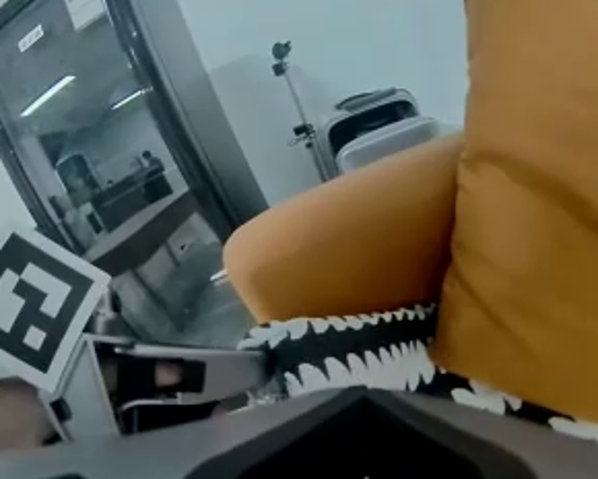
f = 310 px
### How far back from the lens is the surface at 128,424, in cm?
~15.0 cm

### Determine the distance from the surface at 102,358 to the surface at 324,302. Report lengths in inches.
~7.4 in

